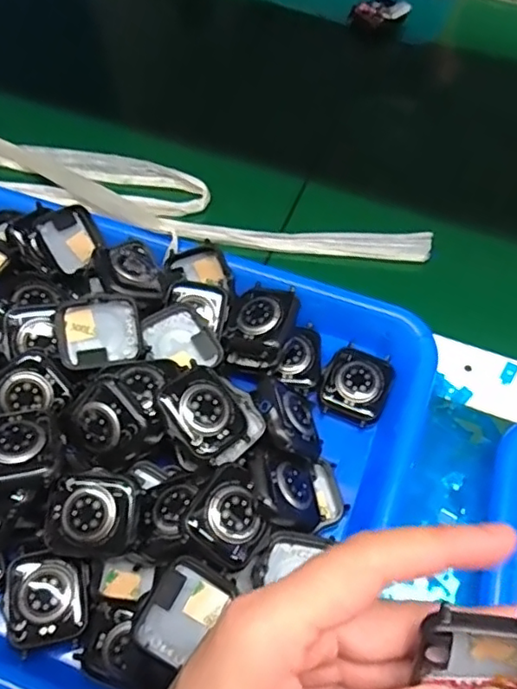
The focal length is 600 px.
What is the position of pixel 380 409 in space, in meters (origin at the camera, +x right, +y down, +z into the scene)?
(0.069, 0.037, 0.333)

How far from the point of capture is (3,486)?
0.878 feet

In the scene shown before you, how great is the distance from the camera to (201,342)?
33.7 cm

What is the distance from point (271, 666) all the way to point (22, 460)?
15.9 centimetres

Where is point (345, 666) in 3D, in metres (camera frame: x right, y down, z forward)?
(0.030, 0.110, 0.201)

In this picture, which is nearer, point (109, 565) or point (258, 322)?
point (109, 565)

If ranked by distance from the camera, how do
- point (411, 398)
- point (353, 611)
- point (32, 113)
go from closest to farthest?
point (353, 611) < point (411, 398) < point (32, 113)

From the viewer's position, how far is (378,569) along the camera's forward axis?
172 millimetres

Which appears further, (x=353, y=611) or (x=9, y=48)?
(x=9, y=48)

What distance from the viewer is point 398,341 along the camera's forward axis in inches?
13.79

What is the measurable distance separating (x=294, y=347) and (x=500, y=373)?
126 mm

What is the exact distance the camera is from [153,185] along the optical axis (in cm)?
43.6

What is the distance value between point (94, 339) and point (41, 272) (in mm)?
60

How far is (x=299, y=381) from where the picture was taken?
0.340 metres

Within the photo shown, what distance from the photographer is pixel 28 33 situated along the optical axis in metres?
1.355

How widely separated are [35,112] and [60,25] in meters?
0.217

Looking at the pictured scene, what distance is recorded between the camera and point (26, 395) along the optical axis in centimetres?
30.3

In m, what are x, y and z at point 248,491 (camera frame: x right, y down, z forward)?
(-0.005, 0.068, 0.276)

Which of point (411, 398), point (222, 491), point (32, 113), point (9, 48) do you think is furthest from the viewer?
point (32, 113)

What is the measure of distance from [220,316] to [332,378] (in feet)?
0.242

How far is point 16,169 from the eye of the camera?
1.446ft

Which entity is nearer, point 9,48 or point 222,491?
point 222,491

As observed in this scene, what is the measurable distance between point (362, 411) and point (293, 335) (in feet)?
0.196
